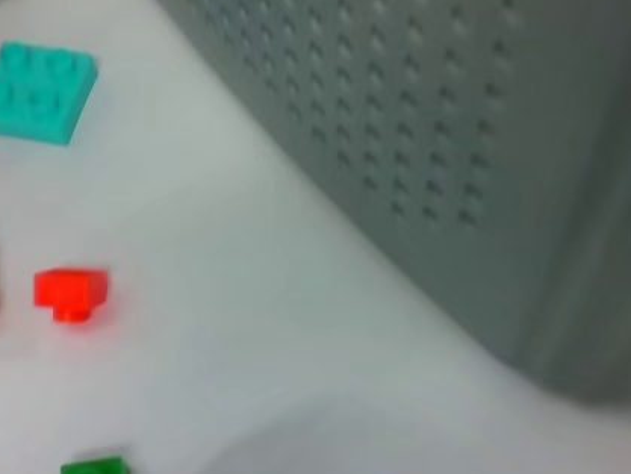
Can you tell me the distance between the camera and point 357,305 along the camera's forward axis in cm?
25.6

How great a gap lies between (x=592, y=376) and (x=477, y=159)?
66mm

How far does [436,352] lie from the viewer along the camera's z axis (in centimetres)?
24.8

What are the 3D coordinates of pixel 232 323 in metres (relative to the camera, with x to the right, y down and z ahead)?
(-0.023, 0.024, 0.254)

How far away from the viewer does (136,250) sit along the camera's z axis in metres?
0.268

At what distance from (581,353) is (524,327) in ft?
0.045

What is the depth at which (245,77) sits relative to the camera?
262 mm

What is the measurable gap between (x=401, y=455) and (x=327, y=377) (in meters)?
0.028

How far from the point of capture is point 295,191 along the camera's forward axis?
0.908ft

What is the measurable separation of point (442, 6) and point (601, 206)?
44mm

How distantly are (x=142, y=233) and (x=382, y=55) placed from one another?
112 mm

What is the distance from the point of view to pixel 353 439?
23.6 cm

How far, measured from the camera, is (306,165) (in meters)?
0.263

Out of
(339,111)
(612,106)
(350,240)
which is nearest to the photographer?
(612,106)

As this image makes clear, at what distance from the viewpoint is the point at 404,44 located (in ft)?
0.582

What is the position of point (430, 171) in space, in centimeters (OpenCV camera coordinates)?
(2.5, -1.4, 19.9)

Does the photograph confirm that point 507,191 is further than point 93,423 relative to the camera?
No

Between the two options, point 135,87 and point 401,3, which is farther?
point 135,87

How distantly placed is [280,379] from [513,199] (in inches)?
3.67

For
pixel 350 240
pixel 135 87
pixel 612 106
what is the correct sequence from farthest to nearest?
pixel 135 87 > pixel 350 240 > pixel 612 106

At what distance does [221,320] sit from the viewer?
0.837 feet

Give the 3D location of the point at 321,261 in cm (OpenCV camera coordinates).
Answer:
(0.2, 0.7, 26.4)

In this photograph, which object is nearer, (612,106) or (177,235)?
(612,106)
